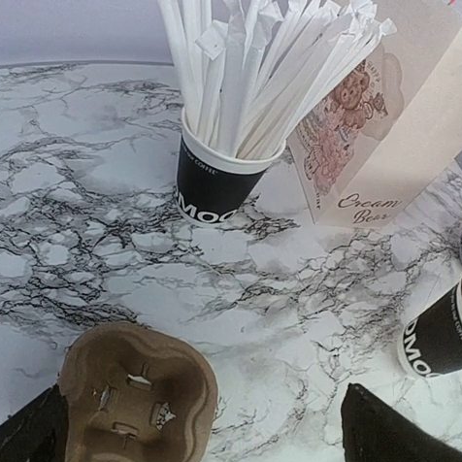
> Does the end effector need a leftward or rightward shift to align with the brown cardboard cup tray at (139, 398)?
Left.
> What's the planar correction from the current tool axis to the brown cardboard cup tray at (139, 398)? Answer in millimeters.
Left: 49 millimeters, down: 119 millimeters.
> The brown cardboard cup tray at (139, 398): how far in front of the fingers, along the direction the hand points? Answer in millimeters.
95 millimeters.
